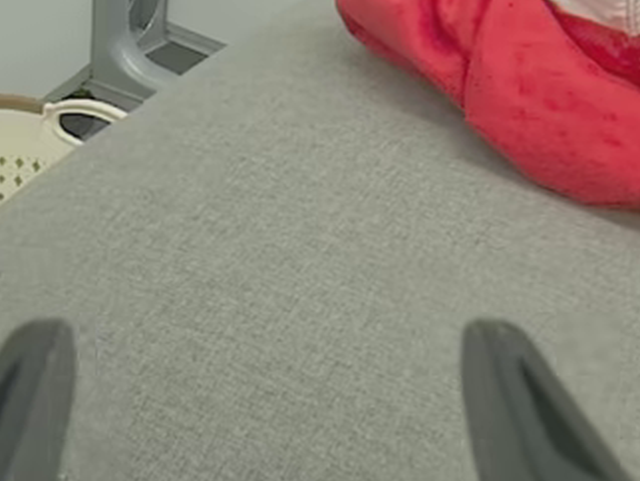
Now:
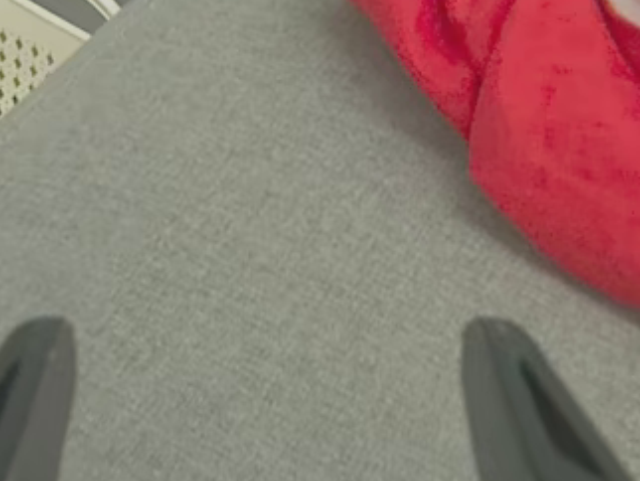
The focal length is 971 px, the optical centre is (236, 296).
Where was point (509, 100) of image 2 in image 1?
[492, 64]
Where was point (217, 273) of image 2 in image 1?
[281, 186]
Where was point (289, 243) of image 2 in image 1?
[333, 170]
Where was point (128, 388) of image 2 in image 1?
[220, 248]
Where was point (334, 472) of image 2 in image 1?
[383, 295]
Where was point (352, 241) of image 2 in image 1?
[381, 170]
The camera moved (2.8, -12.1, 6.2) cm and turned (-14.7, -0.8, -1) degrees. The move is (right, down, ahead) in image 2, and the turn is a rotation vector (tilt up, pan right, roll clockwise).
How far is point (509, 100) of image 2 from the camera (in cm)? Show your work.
Match in image 1: (492, 64)
Lens distortion: small
Without the rotation = (492, 64) rotated by (14.7, 0.8, 1) degrees = (540, -220)
Parallax in y = -220 - 100 = -320 px
Pixels from centre = -220 - 296 = -516 px
Depth = (focal length * move down - pixels from centre * move ahead) / parallax = (971 * (-12.1) - (-516) * 6.2) / (-320) = (-11749.1 - (-3199.2)) / (-320) = -8549.9 / (-320) = 26.7 cm
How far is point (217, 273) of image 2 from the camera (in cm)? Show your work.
Match in image 1: (281, 186)
Lens distortion: small
Without the rotation = (281, 186) rotated by (14.7, 0.8, 1) degrees = (302, -79)
Parallax in y = -79 - 273 = -352 px
Pixels from centre = -79 - 296 = -375 px
Depth = (focal length * move down - pixels from centre * move ahead) / parallax = (971 * (-12.1) - (-375) * 6.2) / (-352) = (-11749.1 - (-2325)) / (-352) = -9424.1 / (-352) = 26.8 cm
